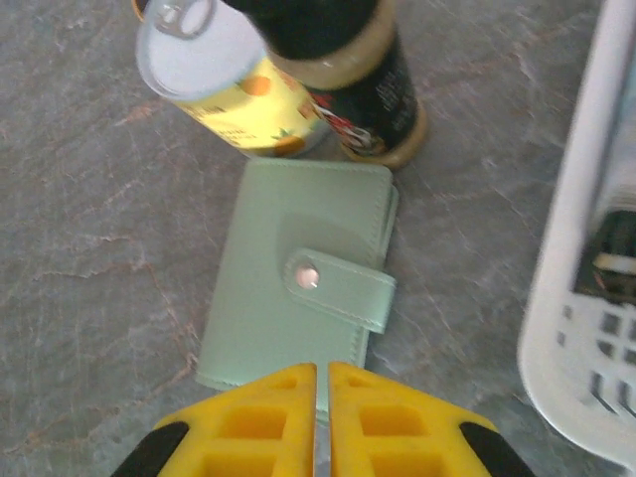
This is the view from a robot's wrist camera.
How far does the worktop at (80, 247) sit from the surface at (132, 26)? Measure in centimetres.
Looks like 16.1 cm.
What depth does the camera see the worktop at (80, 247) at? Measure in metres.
It's about 0.247 m away.
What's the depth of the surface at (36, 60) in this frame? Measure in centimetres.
Around 31.8 cm.
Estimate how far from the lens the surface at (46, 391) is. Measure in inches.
Estimated at 9.2 in.
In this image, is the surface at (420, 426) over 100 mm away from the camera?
Nope
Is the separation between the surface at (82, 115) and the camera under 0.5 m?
Yep
